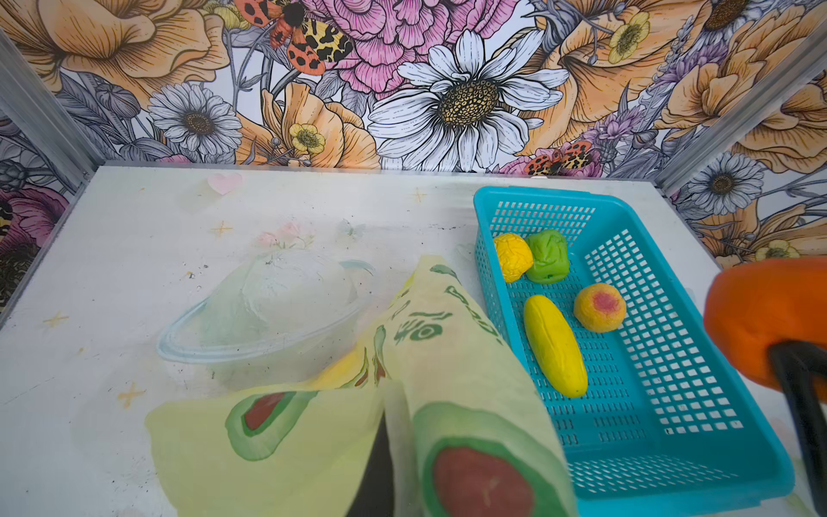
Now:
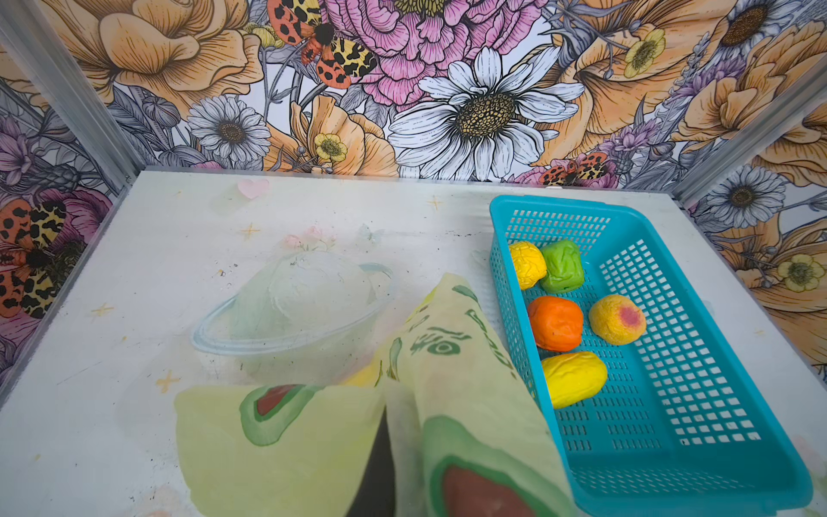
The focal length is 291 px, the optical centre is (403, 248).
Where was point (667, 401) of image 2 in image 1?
[651, 391]
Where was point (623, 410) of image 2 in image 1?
[609, 401]
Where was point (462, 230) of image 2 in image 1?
[446, 223]
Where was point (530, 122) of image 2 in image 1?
[514, 110]
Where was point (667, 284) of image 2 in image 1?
[651, 274]
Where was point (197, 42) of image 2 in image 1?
[152, 23]
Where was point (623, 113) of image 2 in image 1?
[607, 101]
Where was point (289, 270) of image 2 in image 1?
[264, 270]
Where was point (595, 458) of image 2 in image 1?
[582, 452]
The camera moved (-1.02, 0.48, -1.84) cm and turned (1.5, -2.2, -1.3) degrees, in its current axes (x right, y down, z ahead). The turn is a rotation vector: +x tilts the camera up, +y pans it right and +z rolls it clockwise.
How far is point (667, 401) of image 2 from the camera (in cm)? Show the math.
Match in image 1: (651, 391)
Lens distortion: small, but non-square pixels can throw off triangulation
Depth ≈ 39.4 cm
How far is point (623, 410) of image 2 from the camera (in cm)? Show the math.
Match in image 1: (609, 401)
Lens distortion: small, but non-square pixels can throw off triangulation
Depth ≈ 39.4 cm
